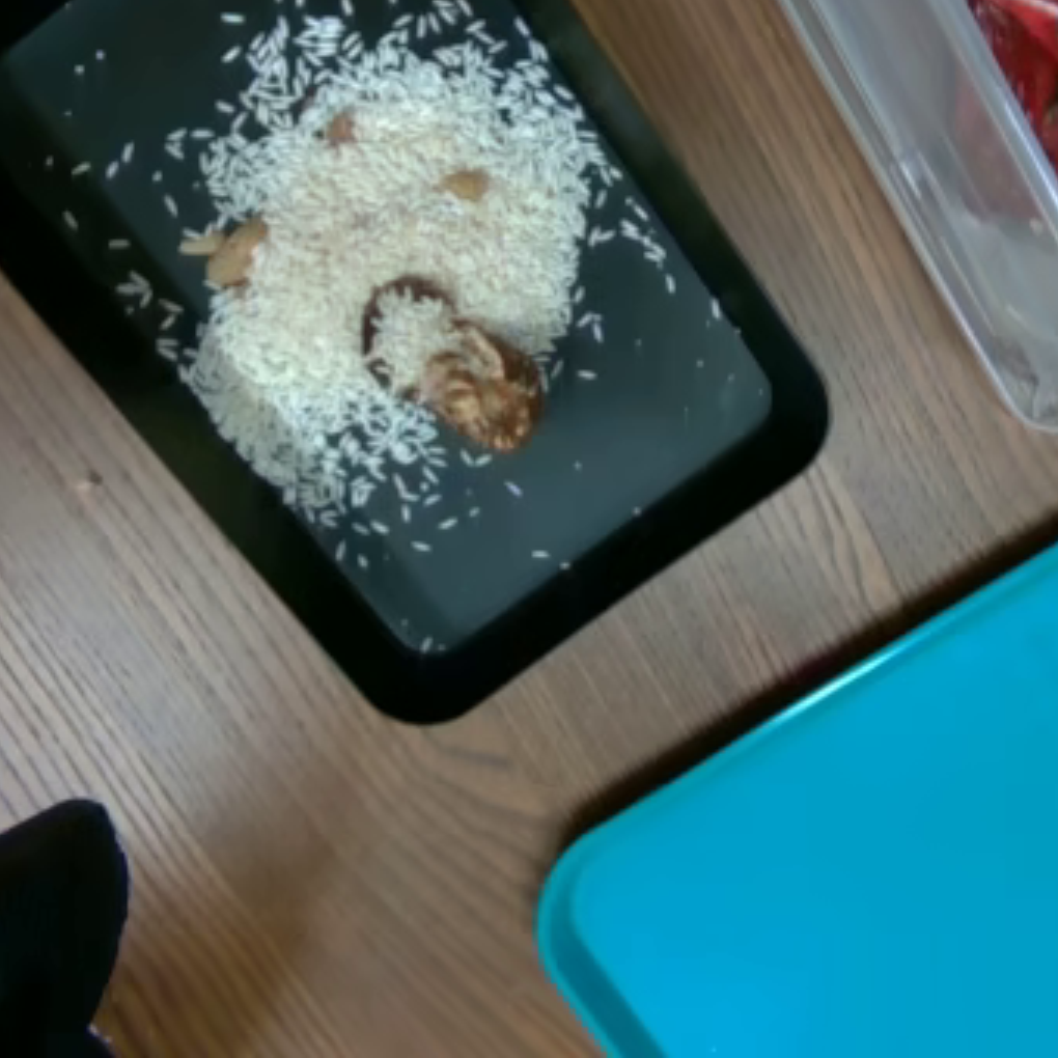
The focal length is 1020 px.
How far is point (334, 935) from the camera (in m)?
0.399
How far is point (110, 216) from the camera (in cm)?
33.3
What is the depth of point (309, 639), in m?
0.372
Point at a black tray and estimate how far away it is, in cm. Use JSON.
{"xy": [42, 57], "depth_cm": 32.1}
